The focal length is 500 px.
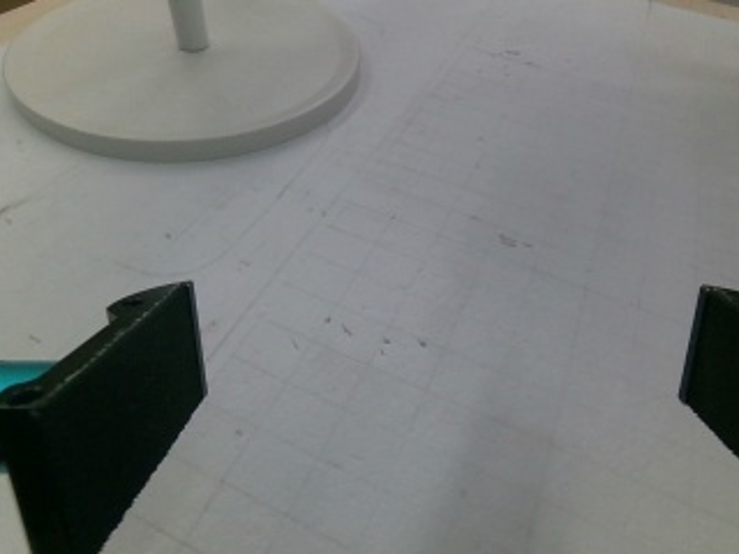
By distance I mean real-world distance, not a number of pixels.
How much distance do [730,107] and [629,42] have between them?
10.2 centimetres

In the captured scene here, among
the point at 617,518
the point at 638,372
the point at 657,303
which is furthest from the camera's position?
the point at 657,303

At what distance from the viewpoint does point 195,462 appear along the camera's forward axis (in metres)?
0.164

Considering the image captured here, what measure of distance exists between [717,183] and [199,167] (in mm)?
291

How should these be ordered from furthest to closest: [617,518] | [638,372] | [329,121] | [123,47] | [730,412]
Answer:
1. [123,47]
2. [329,121]
3. [638,372]
4. [617,518]
5. [730,412]

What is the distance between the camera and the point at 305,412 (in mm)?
178

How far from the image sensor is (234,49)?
32.3 cm

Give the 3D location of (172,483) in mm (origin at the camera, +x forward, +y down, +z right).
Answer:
(160, 65, -62)

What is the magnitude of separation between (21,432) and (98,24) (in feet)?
1.175

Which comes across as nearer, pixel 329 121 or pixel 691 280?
pixel 691 280

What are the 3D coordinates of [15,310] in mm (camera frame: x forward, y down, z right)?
(199, 13, -136)

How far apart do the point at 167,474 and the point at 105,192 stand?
0.147 metres

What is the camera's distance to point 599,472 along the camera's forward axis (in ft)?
0.554

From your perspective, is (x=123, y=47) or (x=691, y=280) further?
(x=123, y=47)

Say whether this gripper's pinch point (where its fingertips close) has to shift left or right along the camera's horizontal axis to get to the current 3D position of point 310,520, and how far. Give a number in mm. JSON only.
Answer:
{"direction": "left", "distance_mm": 33}

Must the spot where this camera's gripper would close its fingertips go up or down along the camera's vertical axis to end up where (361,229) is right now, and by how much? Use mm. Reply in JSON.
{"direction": "up", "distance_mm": 30}

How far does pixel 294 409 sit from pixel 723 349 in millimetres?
137

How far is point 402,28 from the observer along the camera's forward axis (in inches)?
15.13

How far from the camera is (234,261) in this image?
221mm

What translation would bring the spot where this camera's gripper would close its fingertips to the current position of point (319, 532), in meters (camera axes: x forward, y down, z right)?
(0.040, 0.070, -0.030)

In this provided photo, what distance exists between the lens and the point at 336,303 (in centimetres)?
21.0

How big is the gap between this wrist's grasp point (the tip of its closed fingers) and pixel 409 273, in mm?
111

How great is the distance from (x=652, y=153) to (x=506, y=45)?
0.482ft

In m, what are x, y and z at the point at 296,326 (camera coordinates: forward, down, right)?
(0.201, 0.020, -0.029)

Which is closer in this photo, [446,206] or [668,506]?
[668,506]

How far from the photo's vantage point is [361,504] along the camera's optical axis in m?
0.159

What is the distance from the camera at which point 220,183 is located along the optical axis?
25.4 cm
